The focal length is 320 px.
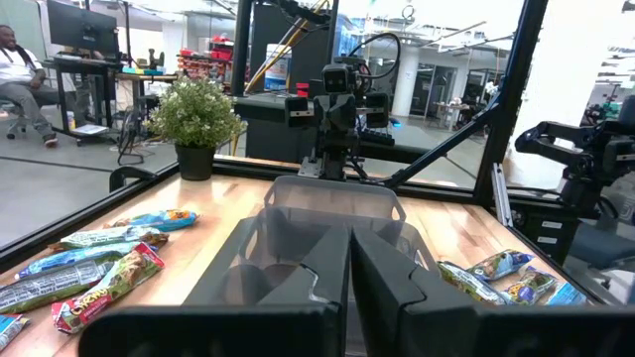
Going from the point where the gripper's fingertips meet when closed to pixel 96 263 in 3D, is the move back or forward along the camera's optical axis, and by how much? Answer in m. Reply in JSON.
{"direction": "forward", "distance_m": 0.267}

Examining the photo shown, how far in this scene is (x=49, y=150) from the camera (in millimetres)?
2847

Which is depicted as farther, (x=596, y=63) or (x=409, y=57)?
(x=409, y=57)

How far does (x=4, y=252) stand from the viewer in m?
0.397

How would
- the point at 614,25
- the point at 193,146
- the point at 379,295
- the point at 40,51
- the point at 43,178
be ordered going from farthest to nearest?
the point at 40,51 > the point at 614,25 > the point at 43,178 > the point at 193,146 > the point at 379,295

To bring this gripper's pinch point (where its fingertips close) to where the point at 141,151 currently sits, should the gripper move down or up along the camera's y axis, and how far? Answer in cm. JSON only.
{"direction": "up", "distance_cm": 31.0}

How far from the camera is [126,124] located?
3.252m

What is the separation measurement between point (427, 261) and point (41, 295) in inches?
17.11

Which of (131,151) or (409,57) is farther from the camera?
(409,57)

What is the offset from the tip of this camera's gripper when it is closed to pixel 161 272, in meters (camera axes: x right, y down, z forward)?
(-0.217, 0.099, 0.306)

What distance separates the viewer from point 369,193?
561mm

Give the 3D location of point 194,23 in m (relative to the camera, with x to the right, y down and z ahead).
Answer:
(-1.341, -1.695, 3.413)

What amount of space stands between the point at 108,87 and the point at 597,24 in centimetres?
460.1

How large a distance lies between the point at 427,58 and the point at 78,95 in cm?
388.4

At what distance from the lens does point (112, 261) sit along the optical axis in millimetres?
385

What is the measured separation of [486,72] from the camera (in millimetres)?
3711

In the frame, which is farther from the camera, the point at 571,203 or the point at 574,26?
the point at 574,26

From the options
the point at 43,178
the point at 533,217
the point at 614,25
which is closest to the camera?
the point at 533,217

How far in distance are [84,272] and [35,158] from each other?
3.134 m

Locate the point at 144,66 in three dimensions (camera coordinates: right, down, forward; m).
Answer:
(-1.920, -1.253, 3.480)

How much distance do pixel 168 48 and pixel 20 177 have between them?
1974mm

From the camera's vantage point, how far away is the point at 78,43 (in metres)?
2.765

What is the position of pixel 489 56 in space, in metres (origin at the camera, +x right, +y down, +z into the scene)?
(1.950, -1.447, 3.670)

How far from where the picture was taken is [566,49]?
2781 mm

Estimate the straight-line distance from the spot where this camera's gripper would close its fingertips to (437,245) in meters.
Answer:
0.507

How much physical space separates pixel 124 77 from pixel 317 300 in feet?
12.800

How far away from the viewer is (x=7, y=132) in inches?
123.57
